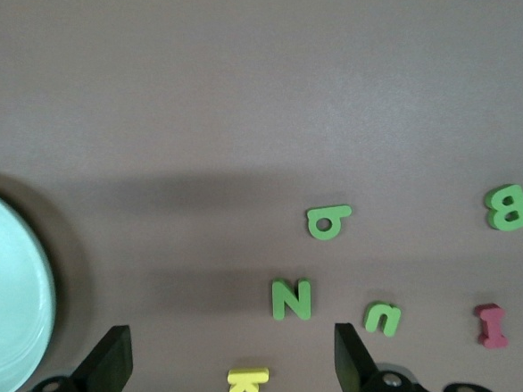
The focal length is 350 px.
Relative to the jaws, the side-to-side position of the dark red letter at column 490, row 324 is 19 cm to the right.
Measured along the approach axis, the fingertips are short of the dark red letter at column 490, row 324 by 9 cm.
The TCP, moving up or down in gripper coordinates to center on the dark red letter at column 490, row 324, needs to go 4 cm down.
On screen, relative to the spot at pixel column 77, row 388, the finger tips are higher.
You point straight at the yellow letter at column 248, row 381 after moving 1 cm to the right and 9 cm down.
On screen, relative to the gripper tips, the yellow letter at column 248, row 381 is lower.
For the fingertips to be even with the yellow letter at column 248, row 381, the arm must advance 10 cm.
